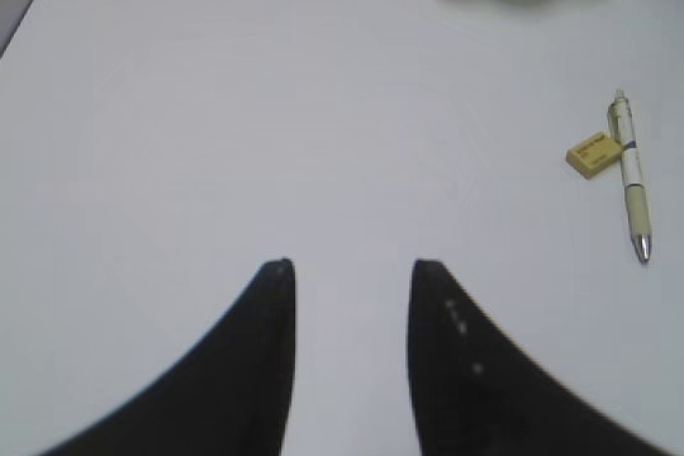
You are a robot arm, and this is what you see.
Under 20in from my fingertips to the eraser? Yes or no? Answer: yes
